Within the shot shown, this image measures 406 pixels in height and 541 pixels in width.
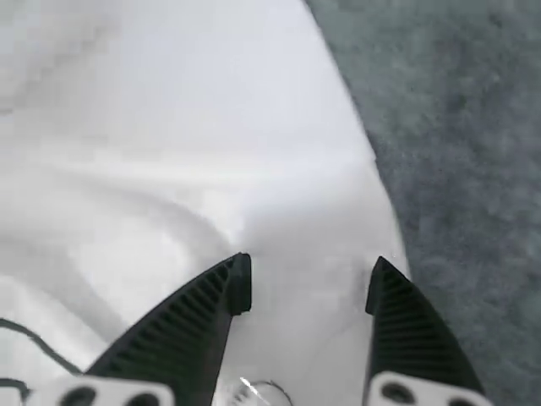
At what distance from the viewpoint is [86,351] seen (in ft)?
0.405

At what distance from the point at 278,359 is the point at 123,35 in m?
0.121

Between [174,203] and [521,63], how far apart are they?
13.4 cm

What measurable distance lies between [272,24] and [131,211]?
0.264 feet

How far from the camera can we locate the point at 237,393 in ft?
0.416

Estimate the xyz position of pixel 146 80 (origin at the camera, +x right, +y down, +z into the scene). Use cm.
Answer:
(-4.5, -4.1, 12.9)

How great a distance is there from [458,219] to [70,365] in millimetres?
139

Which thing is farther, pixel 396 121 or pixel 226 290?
pixel 396 121

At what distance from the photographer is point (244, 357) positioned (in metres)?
0.127

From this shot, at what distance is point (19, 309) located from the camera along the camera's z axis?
12.3 centimetres

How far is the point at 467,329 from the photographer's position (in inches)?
5.27

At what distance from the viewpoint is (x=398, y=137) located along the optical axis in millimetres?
135

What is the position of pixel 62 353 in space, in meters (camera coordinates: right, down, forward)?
(-0.070, 0.048, 0.123)

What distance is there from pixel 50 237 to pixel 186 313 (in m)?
0.059

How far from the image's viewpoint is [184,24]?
13.1 cm

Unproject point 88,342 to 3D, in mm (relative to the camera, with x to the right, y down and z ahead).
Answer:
(-62, 45, 124)

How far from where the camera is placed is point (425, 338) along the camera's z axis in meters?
0.089

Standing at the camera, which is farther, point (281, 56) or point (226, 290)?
point (281, 56)

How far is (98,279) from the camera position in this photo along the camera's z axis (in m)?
0.125
